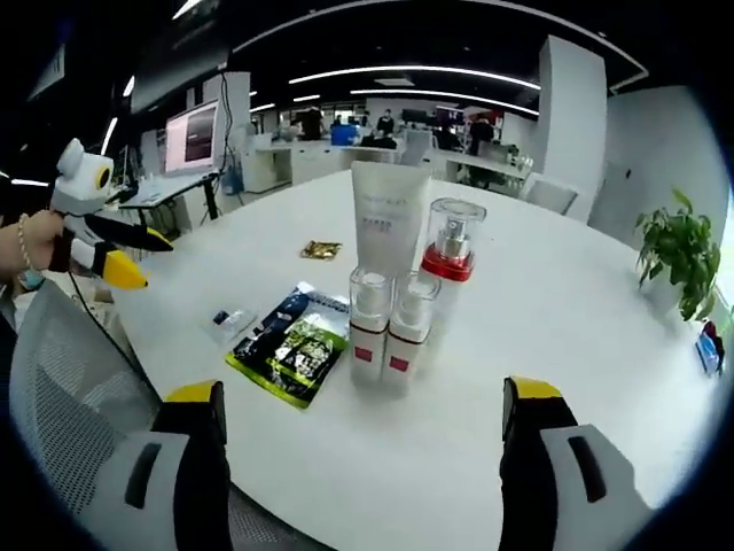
I'm checking: the point at [368, 115] further than 8 metres from the camera?

No.

I'm checking: the point at [554, 167] further than 4 metres from the camera?

No.

I'm checking: the point at [483, 150] further than 5 metres from the camera?

No.

I'm checking: the point at [351, 467] further than 0.08 metres from the camera?

Yes.

I'm checking: the point at [203, 245] further than 0.2 metres from the camera?

Yes.

I'm checking: the point at [405, 99] further than 9 metres from the camera?

No.

